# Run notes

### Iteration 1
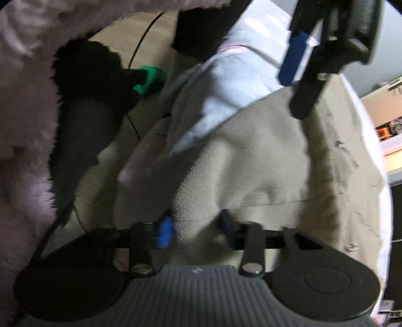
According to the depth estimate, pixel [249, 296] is 4.3 centimeters from the camera.
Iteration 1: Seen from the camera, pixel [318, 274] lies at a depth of 4.6 centimeters.

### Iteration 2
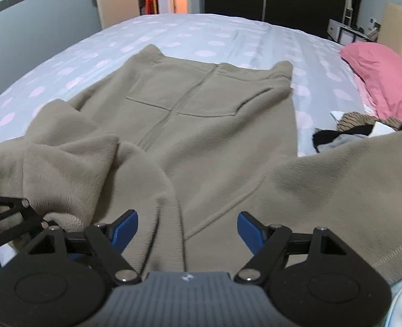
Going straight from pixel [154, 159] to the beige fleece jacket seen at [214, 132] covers 11.3 centimeters.

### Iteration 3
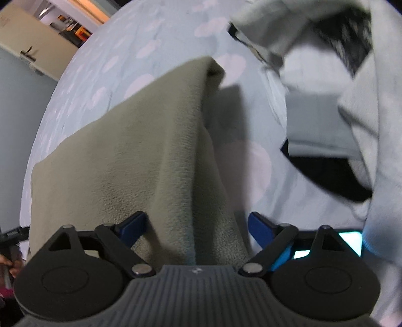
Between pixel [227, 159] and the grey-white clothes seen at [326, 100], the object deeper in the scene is pixel [227, 159].
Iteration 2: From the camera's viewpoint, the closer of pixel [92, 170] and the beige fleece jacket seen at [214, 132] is pixel [92, 170].
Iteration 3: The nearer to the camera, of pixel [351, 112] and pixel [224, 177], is pixel [351, 112].
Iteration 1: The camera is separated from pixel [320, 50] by 8.5 centimeters.
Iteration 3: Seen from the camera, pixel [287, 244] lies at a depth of 7.3 centimeters.
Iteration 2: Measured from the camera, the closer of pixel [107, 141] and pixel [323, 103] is pixel [107, 141].
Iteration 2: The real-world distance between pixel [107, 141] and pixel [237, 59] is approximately 54.2 centimeters.
